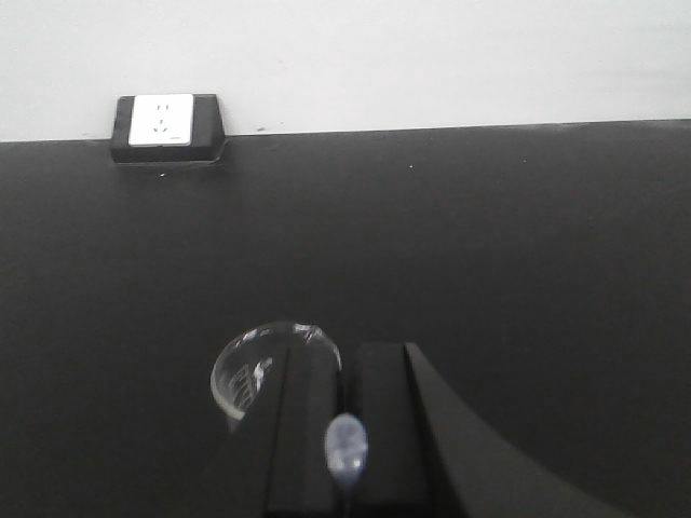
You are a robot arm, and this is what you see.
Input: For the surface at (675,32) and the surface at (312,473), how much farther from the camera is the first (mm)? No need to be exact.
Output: Something like 667 millimeters.
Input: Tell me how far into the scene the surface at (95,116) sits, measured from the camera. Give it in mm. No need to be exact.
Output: Maybe 812 millimeters.
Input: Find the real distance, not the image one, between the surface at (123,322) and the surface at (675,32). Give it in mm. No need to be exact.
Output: Best guess: 798 millimeters.
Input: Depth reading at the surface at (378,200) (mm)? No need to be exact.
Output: About 658 millimeters.
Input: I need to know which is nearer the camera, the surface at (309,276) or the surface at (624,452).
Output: The surface at (624,452), it seems.
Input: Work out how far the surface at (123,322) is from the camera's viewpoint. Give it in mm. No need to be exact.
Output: About 491 millimeters.
